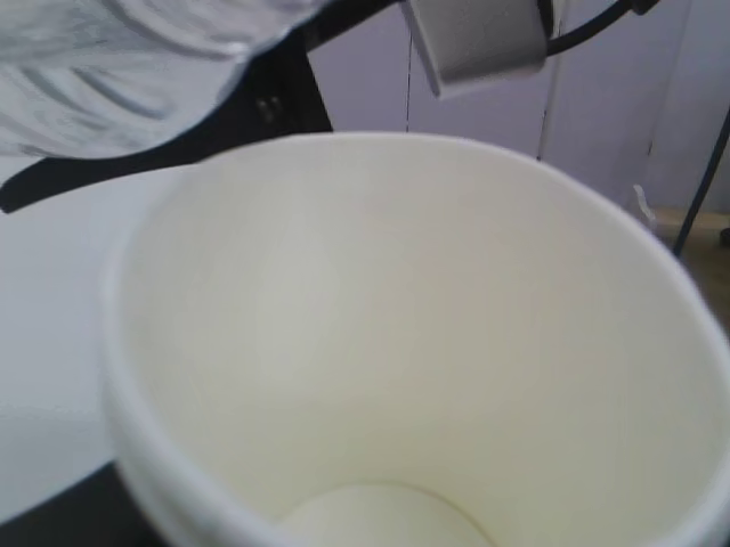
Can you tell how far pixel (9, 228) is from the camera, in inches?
Maybe 18.2 inches.
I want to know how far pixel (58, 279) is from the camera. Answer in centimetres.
39.8 centimetres.
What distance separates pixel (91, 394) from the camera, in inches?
Maybe 12.0 inches.
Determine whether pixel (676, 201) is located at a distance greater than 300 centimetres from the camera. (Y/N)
N
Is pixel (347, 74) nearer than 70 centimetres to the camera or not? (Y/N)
N
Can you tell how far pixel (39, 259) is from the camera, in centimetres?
Roughly 42.1 centimetres.
